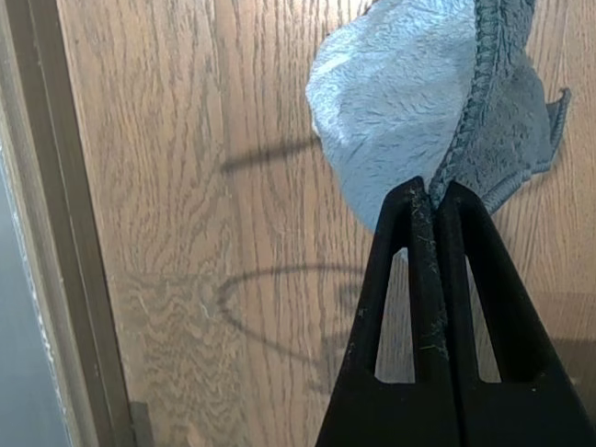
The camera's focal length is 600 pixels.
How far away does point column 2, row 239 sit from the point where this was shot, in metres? The camera sees point column 2, row 239 at a depth of 0.447 metres.
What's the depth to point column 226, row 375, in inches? The range from the camera to point column 226, row 375 is 22.9 inches.
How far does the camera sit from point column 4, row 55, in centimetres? Along the camera's viewing axis, point column 4, row 55 is 42.0 centimetres out.
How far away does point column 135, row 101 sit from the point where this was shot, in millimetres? Point column 135, row 101 is at a depth of 487 millimetres.
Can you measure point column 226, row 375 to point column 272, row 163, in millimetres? distance from point column 226, row 375 to point column 272, row 163 is roughly 218 millimetres
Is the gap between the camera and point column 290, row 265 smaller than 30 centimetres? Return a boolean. False
